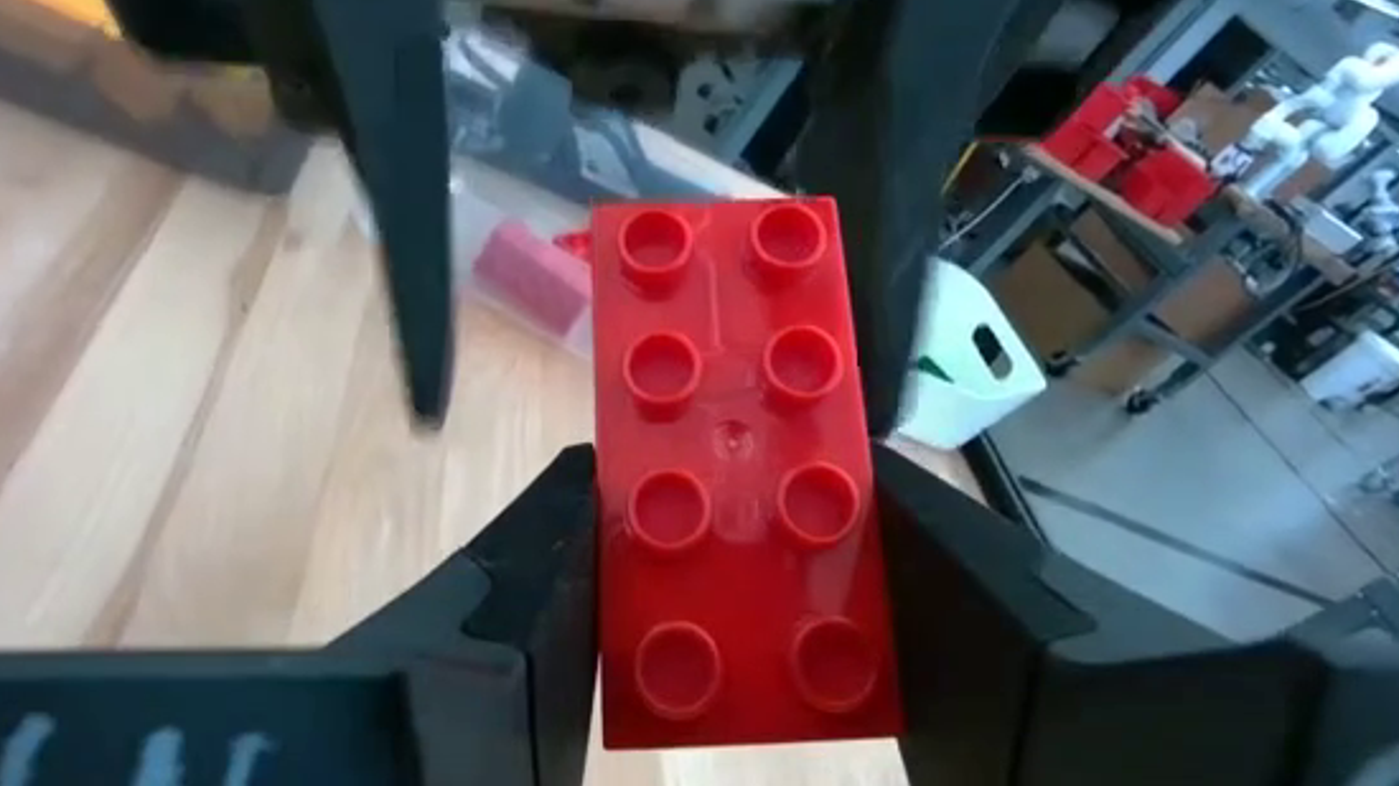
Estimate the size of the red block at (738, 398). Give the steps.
Actual span ≈ 6.0 cm
Opposite edges: (731, 205), (752, 741)
Apparent span = √((752 - 731)² + (741 - 205)²) = 536 px
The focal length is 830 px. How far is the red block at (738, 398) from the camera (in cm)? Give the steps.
Distance = focal length × actual span / apparent span = 830 × 6.0 / 536 = 9.3 cm
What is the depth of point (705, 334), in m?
0.10
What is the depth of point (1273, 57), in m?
4.35
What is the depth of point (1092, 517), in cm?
260.1
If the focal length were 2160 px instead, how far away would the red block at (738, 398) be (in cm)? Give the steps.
Distance = focal length × actual span / apparent span = 2160 × 6.0 / 536 = 24.2 cm
